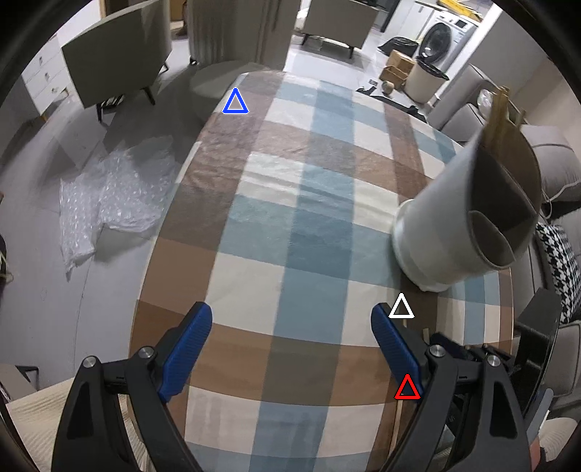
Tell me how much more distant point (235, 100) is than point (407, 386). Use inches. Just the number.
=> 8
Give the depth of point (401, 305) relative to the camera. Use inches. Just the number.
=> 8
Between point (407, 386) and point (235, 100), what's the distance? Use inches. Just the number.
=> 14
